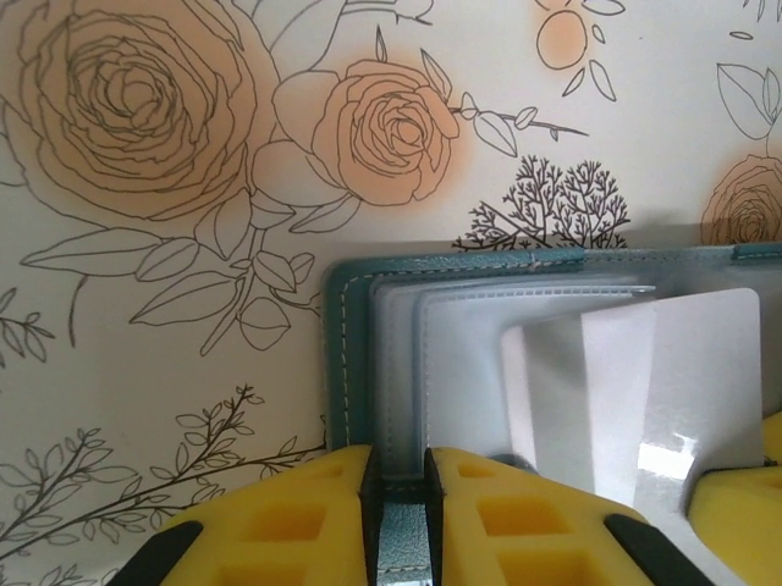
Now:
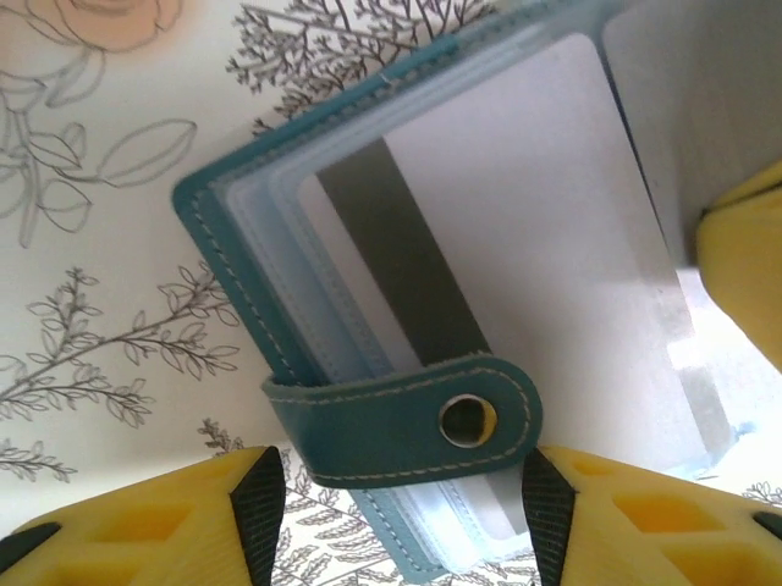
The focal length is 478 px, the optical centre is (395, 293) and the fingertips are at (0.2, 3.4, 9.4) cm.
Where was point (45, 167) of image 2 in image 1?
[261, 284]
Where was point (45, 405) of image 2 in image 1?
[144, 526]
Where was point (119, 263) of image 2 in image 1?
[293, 387]
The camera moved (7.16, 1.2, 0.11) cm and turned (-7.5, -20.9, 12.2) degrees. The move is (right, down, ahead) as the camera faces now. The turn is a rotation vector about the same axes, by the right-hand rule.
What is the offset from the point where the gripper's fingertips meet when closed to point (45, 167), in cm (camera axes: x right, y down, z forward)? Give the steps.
Match in image 1: (261, 284)
Lens distortion: small
With the camera's turn undone = (261, 284) rotated by (7.5, 20.9, -12.2) degrees = (432, 232)
Shift in x = 432 - 45 = 387 px
Pixels from centre = 432 - 395 = 37 px
Depth = (focal length × move right - pixels from centre × move ahead) / shift = (478 × 7.16 - 37 × 0.11) / 387 = (3422.48 - 4.07) / 387 = 3418.41 / 387 = 8.8 cm
Right of the camera = (x - centre x) × depth / focal length = (45 - 395) × 8.8 / 478 = -6.4 cm
Down from the camera = (y - centre y) × depth / focal length = (167 - 293) × 8.8 / 478 = -2.3 cm
From the fingertips = (right, down, depth) - fingertips = (-6.4, -2.3, 8.8) - (0.2, 3.4, 9.4) = (-6.6, -5.7, -0.6) cm
Between the fingers? no
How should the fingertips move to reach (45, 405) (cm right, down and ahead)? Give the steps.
Match in image 1: (144, 526)
Lens distortion: small
With the camera's turn undone = (144, 526) rotated by (7.5, 20.9, -12.2) degrees = (384, 459)
Shift in x = 384 - 45 = 339 px
Pixels from centre = 384 - 395 = -11 px
Depth = (focal length × move right - pixels from centre × move ahead) / shift = (478 × 7.16 - (-11) × 0.11) / 339 = (3422.48 - (-1.21)) / 339 = 3423.69 / 339 = 10.1 cm
Right of the camera = (x - centre x) × depth / focal length = (45 - 395) × 10.1 / 478 = -7.4 cm
Down from the camera = (y - centre y) × depth / focal length = (405 - 293) × 10.1 / 478 = 2.4 cm
From the fingertips = (right, down, depth) - fingertips = (-7.4, 2.4, 10.1) - (0.2, 3.4, 9.4) = (-7.6, -1.0, 0.7) cm
Between the fingers? no
